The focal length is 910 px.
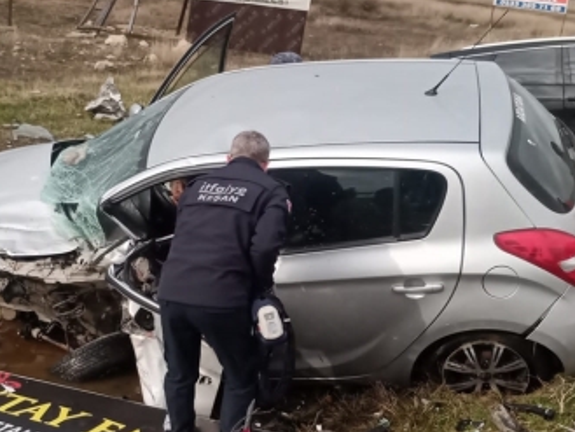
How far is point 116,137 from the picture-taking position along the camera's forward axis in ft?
18.8

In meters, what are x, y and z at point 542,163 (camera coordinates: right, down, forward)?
(1.30, -0.27, 4.81)

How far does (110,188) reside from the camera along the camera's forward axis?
489 cm

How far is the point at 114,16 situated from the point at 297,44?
34.8 ft

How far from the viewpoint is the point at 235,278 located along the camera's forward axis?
3830 millimetres

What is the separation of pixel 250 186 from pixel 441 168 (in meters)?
1.10

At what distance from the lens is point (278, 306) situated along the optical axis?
12.8 feet

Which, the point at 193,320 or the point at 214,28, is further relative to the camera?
the point at 214,28

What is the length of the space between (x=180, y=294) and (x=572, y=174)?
94.0 inches

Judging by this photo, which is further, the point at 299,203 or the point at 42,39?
the point at 42,39

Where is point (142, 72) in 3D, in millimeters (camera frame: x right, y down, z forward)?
(-2674, -2641, 16696)

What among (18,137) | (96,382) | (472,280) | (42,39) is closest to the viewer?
(472,280)

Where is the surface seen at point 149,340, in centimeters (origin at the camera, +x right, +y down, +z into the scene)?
(-73, 65, 474)

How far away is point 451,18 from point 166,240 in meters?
35.4

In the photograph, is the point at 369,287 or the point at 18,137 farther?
the point at 18,137

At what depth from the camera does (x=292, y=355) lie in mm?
4244

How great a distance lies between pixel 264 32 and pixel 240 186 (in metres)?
14.8

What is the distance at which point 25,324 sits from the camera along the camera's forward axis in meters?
5.98

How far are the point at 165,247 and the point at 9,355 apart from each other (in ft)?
5.58

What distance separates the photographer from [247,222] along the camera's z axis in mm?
3827

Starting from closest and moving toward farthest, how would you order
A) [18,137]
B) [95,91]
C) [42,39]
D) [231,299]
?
1. [231,299]
2. [18,137]
3. [95,91]
4. [42,39]

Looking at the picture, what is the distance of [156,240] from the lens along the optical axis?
4769 millimetres

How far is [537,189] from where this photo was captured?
4585 millimetres
